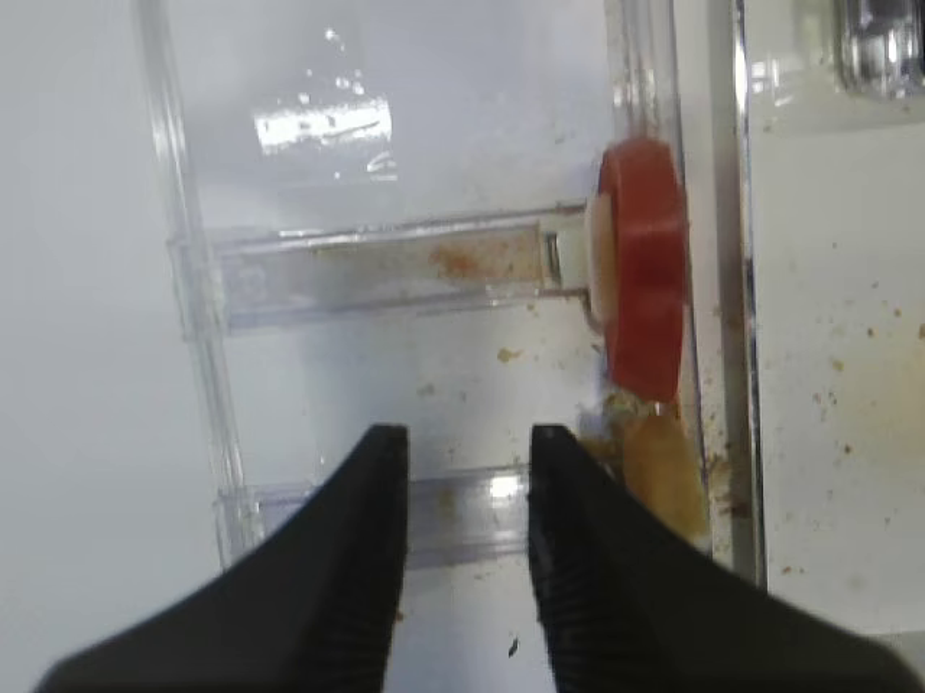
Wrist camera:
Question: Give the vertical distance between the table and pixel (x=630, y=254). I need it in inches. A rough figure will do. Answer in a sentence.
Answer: It's 3 inches up.

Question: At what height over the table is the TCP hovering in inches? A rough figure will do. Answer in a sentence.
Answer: I'd estimate 6 inches.

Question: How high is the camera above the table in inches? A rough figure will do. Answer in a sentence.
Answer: The camera is at 10 inches.

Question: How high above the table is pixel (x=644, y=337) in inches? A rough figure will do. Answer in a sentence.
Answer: It's 3 inches up.

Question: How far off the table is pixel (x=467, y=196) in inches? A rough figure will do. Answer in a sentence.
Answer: Its height is 0 inches.

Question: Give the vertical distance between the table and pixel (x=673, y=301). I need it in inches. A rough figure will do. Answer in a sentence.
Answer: Its height is 3 inches.

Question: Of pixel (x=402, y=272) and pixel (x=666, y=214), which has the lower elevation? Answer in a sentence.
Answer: It's pixel (x=402, y=272).

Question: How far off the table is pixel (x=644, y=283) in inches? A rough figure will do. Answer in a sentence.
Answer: Its height is 3 inches.

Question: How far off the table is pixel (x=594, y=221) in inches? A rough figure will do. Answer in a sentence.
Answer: It's 2 inches up.

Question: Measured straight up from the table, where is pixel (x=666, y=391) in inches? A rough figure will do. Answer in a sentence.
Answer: It's 2 inches up.

